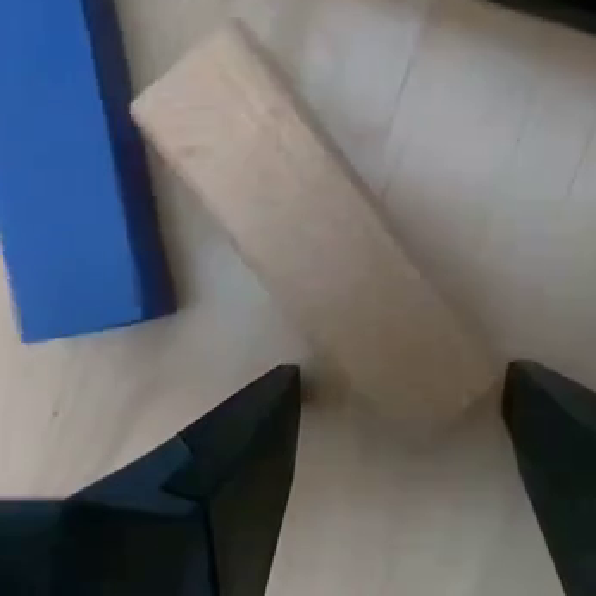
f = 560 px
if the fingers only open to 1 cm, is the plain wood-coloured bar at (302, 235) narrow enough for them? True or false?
False.
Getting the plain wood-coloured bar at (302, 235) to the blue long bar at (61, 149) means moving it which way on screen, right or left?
left
